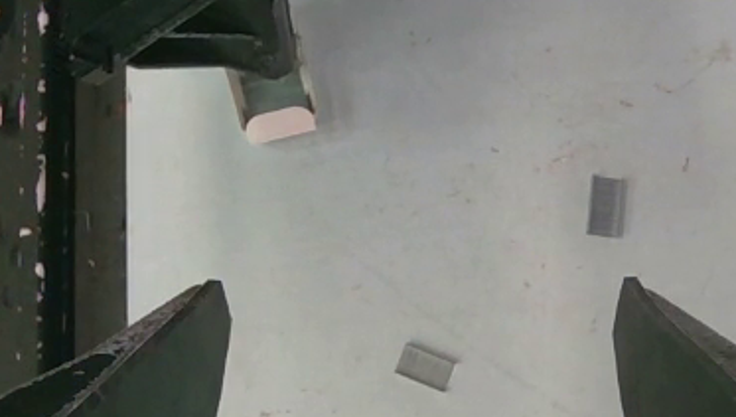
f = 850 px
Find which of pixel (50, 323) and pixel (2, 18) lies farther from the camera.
pixel (50, 323)
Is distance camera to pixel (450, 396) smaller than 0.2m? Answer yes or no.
no
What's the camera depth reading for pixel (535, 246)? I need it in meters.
approx. 0.360m
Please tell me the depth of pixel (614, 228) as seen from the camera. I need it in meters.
approx. 0.360m
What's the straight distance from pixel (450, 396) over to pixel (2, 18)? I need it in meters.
approx. 0.237m
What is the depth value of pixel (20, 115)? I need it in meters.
approx. 0.375m
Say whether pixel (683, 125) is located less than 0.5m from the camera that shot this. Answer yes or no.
yes
